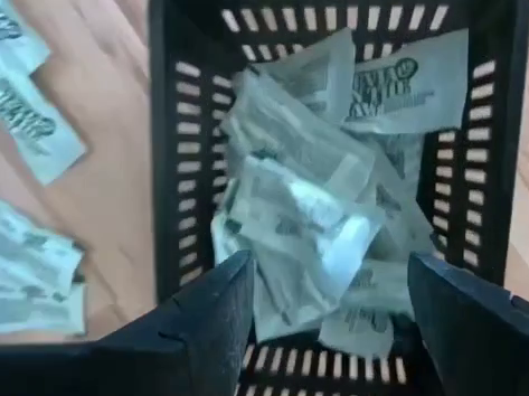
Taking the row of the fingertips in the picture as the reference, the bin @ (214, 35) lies above it.
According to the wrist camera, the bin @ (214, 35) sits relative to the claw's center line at 6.6 centimetres up.
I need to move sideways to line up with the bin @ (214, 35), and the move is 4.3 centimetres left.
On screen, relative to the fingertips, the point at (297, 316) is lower.
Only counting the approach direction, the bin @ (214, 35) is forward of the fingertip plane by 5.0 centimetres.
